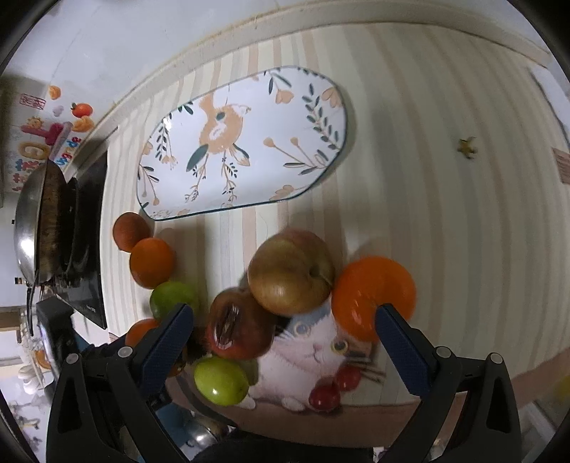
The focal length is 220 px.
How far is it from the red apple located at (239, 328) over to the light green apple located at (221, 381) in centimetres?
Roughly 8.1 centimetres.
How far off is the surface at (292, 189) from whoever took this picture in centimetres?
Roughly 18.2 centimetres.
which one closer to camera, the red apple located at (239, 328) or the light green apple located at (221, 381)?
The red apple.
Say the depth of the surface at (376, 233). [centimetres]
Roughly 17.8 centimetres.
Camera-to-floral oval plate located at (249, 142) range in centimetres?
Roughly 21.5 centimetres.
Farther one, the orange located at (371, 296) or the cat-shaped mat located at (314, 356)?
The cat-shaped mat.
